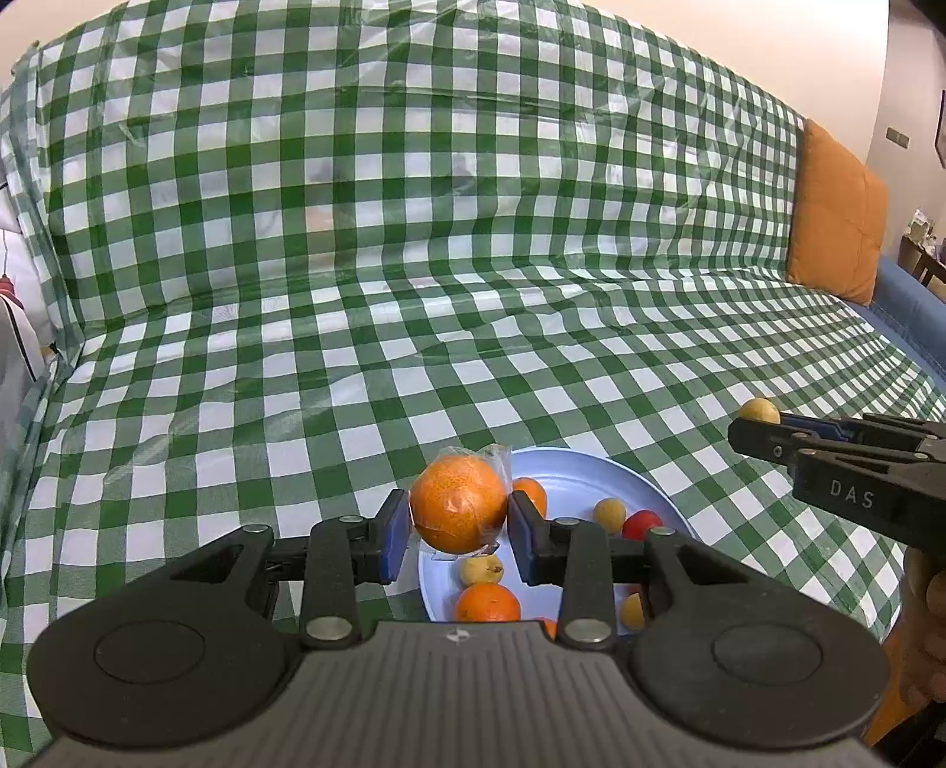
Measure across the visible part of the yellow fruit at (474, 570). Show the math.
Actual span ~ 2.7 cm
Endpoints: (459, 572), (503, 567)
Span in pixels = sqrt((503 - 459)**2 + (572 - 567)**2) = 44 px
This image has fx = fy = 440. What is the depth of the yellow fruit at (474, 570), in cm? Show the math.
Distance from the camera = focal length * actual span / span in pixels = 440 * 2.7 / 44 = 27.0 cm
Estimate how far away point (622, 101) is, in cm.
53.0
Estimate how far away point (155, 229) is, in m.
0.391
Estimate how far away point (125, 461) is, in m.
0.291
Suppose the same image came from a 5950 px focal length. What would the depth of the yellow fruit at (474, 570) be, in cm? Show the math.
Distance from the camera = focal length * actual span / span in pixels = 5950 * 2.7 / 44 = 365.1 cm
